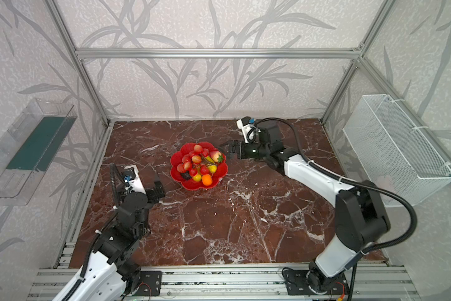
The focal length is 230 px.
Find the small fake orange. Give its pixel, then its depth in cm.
(206, 179), 95.7 cm
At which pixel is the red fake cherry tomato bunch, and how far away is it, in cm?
(193, 163), 95.5 cm
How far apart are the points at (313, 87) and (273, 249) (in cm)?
77.6
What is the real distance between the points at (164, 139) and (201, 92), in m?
0.301
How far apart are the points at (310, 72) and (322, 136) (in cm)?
33.3
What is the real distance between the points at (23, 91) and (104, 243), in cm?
54.5
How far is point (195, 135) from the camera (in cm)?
117.7
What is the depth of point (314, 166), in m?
0.587
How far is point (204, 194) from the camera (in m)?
0.971
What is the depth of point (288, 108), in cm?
124.0
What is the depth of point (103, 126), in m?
1.255
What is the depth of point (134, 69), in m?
1.040
